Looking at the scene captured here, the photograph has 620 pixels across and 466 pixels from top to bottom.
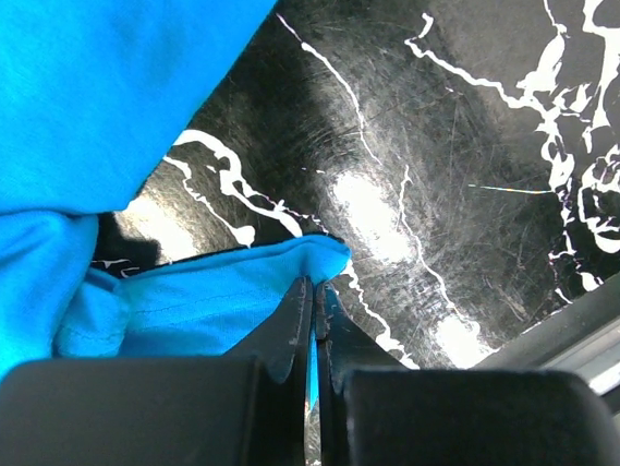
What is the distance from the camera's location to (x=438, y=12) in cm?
12.7

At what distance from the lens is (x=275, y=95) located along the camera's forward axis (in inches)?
5.14

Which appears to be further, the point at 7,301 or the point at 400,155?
the point at 400,155

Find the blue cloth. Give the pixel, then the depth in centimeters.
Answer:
(221, 301), 14.2 centimeters

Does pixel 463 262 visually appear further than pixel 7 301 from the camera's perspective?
Yes

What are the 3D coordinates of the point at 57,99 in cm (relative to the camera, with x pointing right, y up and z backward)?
(-6.5, 3.4, -11.0)

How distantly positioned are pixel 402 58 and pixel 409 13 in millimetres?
12

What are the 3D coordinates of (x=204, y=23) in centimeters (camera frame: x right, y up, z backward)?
(-2.8, 5.5, -11.3)

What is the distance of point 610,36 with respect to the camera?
0.439 feet

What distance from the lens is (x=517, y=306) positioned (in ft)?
0.541

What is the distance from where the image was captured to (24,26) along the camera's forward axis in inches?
4.10

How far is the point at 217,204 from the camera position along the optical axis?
0.459ft

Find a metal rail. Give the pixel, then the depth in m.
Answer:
[614,323], 0.191 m

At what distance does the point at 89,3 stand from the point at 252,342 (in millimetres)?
90

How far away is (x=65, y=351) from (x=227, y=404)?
103mm

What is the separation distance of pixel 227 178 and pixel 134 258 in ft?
0.137

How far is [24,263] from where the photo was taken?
0.114 meters

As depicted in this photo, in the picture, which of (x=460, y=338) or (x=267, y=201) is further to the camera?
(x=460, y=338)

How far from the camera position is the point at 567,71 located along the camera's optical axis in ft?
0.447
